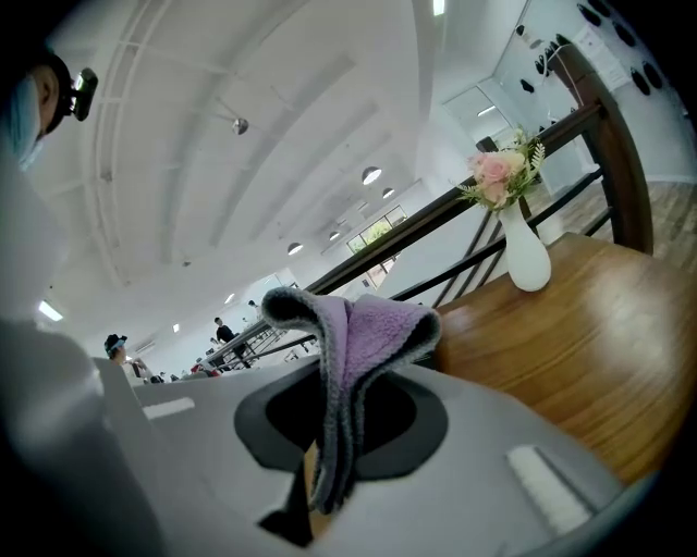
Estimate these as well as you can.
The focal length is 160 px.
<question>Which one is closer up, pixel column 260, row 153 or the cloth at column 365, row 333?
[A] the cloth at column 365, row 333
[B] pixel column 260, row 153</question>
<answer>A</answer>
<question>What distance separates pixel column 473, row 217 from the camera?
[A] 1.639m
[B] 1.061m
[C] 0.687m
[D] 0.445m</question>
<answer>A</answer>
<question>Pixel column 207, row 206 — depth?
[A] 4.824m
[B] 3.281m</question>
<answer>B</answer>
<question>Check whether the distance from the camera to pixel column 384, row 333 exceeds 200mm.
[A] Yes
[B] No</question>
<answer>B</answer>
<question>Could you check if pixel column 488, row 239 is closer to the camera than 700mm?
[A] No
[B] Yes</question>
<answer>A</answer>
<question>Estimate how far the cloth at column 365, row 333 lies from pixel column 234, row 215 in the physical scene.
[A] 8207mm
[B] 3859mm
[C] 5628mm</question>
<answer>C</answer>
